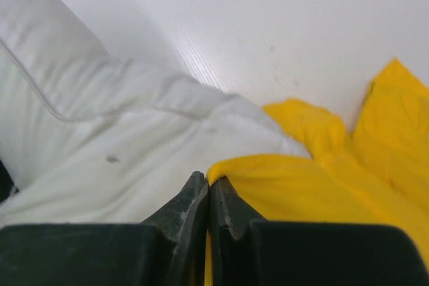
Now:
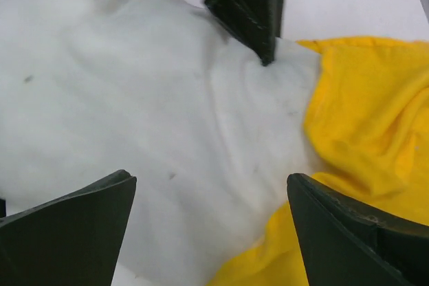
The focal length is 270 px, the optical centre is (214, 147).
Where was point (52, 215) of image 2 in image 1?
on the gripper
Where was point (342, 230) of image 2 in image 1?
on the gripper
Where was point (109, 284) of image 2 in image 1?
on the gripper
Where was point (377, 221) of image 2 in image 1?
on the gripper
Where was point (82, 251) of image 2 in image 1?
on the gripper
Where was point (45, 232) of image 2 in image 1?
on the gripper
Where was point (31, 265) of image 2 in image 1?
on the gripper
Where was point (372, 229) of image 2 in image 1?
on the gripper
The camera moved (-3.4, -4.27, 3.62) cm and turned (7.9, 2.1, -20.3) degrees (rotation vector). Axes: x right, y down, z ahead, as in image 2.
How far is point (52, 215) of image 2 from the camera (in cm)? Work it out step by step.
Same point in image 1: it moves with the camera, so can't triangulate
Depth by eye ≈ 8.3 cm
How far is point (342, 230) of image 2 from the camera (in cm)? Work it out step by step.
Same point in image 1: it moves with the camera, so can't triangulate
Depth by eye ≈ 8.7 cm
